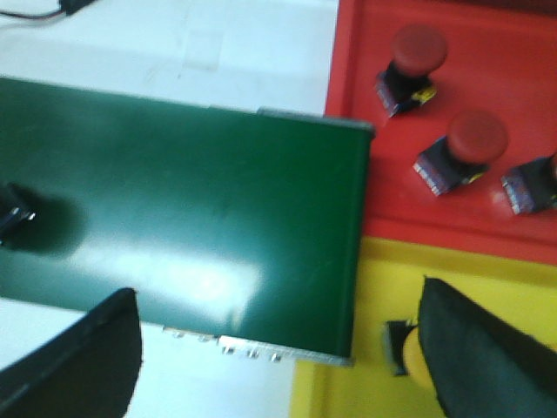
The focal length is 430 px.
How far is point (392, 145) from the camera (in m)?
0.352
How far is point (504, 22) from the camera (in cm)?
38.4
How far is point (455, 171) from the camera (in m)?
0.306
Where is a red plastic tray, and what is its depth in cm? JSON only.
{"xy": [499, 69], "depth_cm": 37.2}
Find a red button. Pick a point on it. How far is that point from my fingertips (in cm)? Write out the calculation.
Where the fingertips would meet: at (286, 316), depth ≈ 11.7 cm
Red button: at (419, 45), depth ≈ 29.4 cm
Ahead = object depth − fingertip depth = 29.4 − 11.7 = 17.7 cm
Right of the fingertips ≈ 9.5 cm
Down from the fingertips ≈ -13.6 cm
Straight-line distance = √(ahead² + right² + down²) = √(17.7² + 9.5² + (-13.6)²) = 24.3 cm
